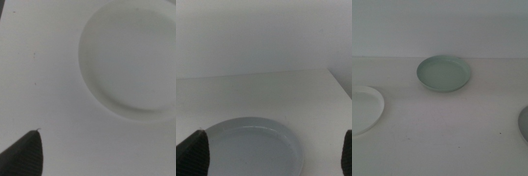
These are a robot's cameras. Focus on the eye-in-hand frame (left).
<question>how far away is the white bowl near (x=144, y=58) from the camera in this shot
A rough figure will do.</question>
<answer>13 in</answer>
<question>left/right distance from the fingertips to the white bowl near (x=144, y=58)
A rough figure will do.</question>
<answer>right: 2 in</answer>
